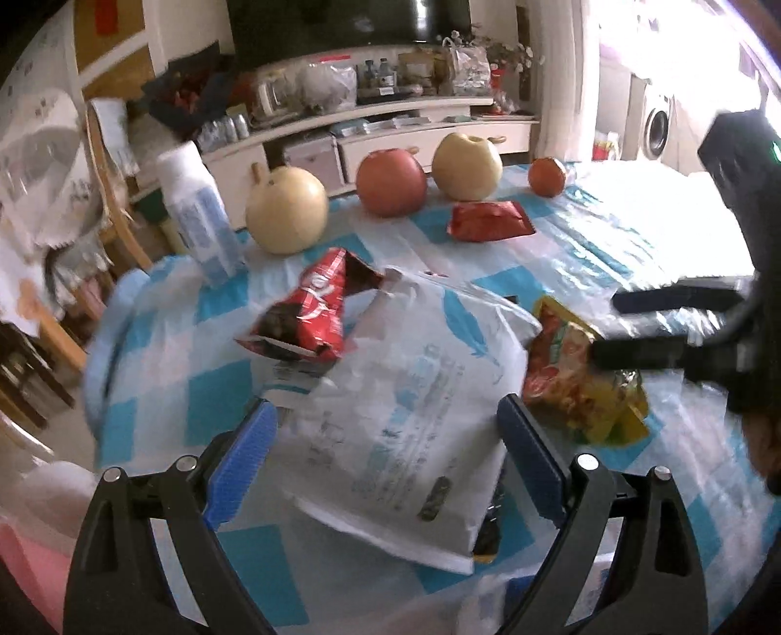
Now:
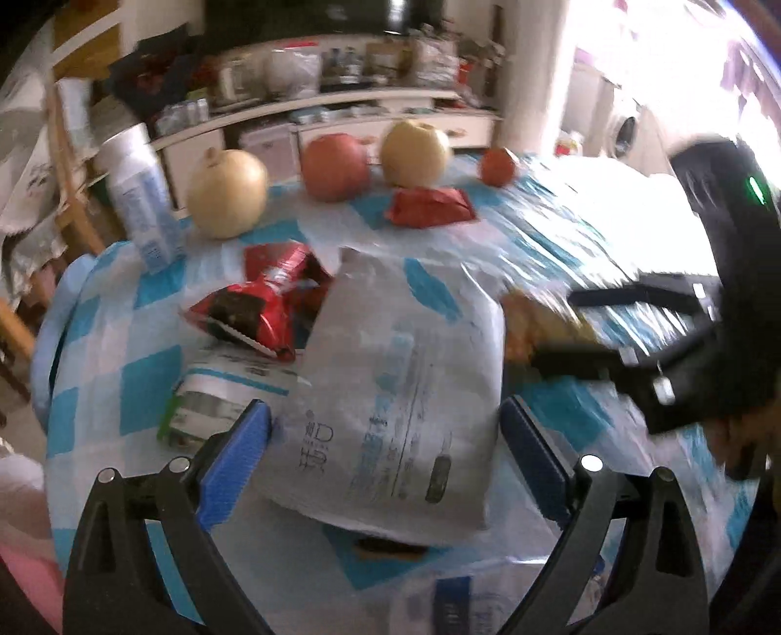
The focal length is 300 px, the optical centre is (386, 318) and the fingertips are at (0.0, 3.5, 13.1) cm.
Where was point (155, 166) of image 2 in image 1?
[212, 184]
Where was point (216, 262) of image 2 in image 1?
[280, 277]
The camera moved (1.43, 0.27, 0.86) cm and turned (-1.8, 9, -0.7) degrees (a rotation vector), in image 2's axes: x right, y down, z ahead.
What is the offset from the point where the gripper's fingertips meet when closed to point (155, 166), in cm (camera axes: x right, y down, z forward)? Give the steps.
Match in image 1: (212, 184)
Lens distortion: too large to triangulate
Depth ~ 16.5 cm
Right of the camera ~ -18.6 cm
Down from the camera ~ -12.3 cm
Offset = (right, down, depth) - fingertips = (-18.6, -12.3, 16.5) - (0.0, 3.5, 13.1) = (-18.6, -15.8, 3.4) cm
Between the fingers? no
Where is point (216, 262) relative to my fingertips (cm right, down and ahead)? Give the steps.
Match in image 1: (280, 277)
Lens distortion: too large to triangulate
Depth ~ 22.1 cm
Right of the camera ~ -14.3 cm
Down from the camera ~ -4.7 cm
Offset = (right, down, depth) - fingertips = (-14.3, -4.7, 22.1) - (0.0, 3.5, 13.1) = (-14.3, -8.2, 9.0) cm
Between the fingers? no
